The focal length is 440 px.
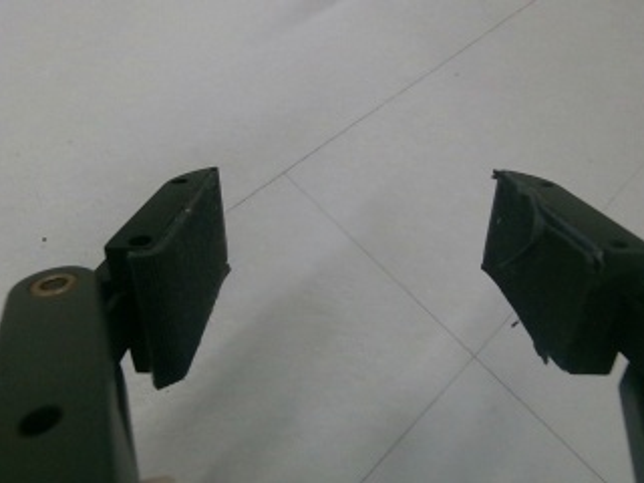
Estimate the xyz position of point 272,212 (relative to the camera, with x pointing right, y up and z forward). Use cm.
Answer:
(-1.8, 1.1, 15.8)

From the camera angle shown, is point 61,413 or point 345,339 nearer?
point 61,413

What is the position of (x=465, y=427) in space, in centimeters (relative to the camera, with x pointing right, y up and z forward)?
(4.2, -5.5, 12.7)

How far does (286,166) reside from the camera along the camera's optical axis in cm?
16.8

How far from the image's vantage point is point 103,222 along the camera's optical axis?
152mm

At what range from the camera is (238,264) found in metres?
0.147

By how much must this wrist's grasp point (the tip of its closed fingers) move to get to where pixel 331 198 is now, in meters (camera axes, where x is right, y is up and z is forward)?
(-0.003, 0.011, 0.055)

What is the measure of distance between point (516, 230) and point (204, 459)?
0.100 metres

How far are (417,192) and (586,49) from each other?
0.410ft

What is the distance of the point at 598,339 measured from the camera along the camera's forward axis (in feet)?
0.262

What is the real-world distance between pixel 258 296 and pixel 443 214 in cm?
7.4

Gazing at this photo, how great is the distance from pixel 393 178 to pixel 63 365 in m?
0.133

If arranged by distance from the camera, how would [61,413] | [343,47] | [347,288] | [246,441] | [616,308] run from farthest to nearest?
[343,47]
[347,288]
[246,441]
[616,308]
[61,413]

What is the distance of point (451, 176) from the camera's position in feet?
0.562

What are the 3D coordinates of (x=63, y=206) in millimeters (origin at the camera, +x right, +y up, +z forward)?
(-91, 12, 154)

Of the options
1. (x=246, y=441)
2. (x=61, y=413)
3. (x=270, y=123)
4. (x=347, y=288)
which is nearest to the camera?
(x=61, y=413)

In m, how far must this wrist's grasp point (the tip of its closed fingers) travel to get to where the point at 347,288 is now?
0.043

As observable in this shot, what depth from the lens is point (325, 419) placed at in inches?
4.96

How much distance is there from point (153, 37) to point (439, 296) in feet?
0.549

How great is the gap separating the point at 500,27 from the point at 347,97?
0.303 feet

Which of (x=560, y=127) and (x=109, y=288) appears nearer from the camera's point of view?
(x=109, y=288)

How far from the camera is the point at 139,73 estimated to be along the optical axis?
0.186m

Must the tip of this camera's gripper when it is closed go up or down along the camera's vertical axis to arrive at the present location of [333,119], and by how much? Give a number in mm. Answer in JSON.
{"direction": "up", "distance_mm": 46}

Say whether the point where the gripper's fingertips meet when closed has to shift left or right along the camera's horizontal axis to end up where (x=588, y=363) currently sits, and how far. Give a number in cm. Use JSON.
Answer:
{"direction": "right", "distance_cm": 4.5}

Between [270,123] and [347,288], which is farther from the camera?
[270,123]

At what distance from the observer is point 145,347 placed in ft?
0.271

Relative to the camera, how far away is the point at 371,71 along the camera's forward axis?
0.641ft
